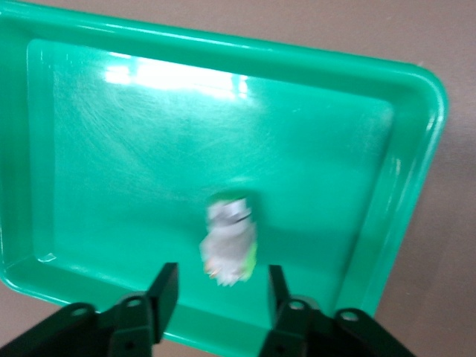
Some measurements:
**Check: the tray at pixel x=89, y=120 lies to the left of the end effector?
a. No b. Yes**
b

**find the forward offset of the tray at pixel x=89, y=120 from the fingertips along the approach axis
a. 8.8 cm b. 5.2 cm c. 3.1 cm**
a

**Which side of the fingers is the grey-white green button at pixel x=231, y=242 on, and how far over?**
Right: 0.4 cm.

**Guess how far the grey-white green button at pixel x=231, y=242 is from the lens.
a. 14.6 cm b. 21.7 cm**
b

**camera view, up or down, to get the fingers pointed at the tray at pixel x=89, y=120
a. down b. up**
b

